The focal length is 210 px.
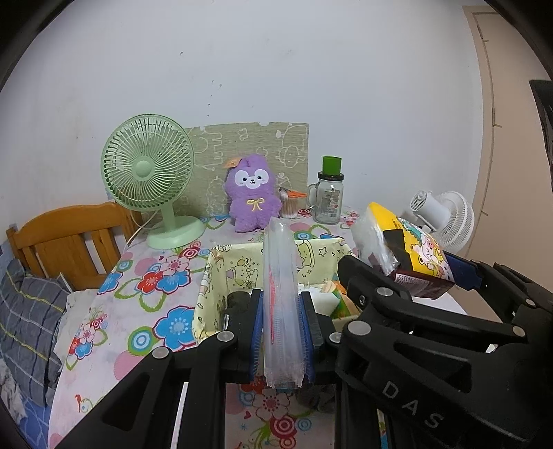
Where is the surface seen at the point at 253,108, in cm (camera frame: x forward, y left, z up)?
(52.5, 7.4, 38.2)

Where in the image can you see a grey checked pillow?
[24,331]

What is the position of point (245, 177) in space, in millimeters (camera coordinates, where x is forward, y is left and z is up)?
(538, 87, 168)

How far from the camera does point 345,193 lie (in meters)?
0.712

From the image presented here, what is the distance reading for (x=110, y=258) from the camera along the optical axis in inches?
23.49

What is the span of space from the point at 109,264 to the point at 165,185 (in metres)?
0.497

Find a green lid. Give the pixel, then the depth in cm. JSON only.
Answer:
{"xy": [331, 165], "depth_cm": 51.9}

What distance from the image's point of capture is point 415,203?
0.663m

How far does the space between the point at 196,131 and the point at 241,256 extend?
44.8 centimetres

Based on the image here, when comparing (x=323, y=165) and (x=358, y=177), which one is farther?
(x=358, y=177)

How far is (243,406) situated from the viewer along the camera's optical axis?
0.592ft

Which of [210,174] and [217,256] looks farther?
[210,174]

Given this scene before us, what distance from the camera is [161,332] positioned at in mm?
264

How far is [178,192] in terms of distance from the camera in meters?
0.424

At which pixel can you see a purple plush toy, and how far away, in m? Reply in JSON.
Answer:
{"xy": [252, 193], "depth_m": 0.528}

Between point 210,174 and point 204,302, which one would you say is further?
point 210,174

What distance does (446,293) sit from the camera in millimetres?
317

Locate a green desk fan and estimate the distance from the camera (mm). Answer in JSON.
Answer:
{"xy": [151, 183], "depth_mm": 363}

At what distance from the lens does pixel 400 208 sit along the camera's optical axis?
31.12 inches

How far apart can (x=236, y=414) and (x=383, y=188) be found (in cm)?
81.7

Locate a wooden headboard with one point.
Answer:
[68,238]

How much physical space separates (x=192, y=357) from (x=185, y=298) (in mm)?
302
